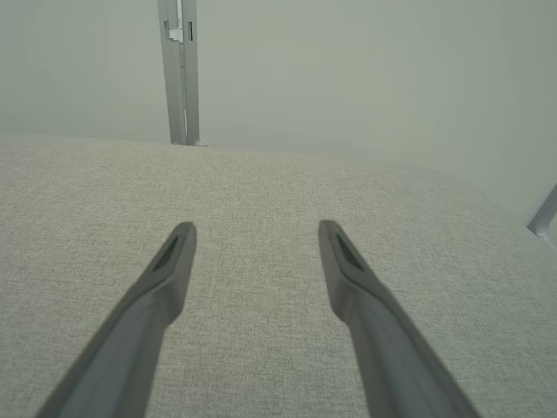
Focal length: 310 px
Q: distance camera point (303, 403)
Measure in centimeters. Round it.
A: 18 centimeters
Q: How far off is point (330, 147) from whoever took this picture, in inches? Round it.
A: 29 inches
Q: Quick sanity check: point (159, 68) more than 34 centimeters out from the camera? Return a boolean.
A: true
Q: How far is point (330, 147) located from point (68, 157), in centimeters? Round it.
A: 55 centimeters
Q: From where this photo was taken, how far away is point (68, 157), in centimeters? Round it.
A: 35 centimeters
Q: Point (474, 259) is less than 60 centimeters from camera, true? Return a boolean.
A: true
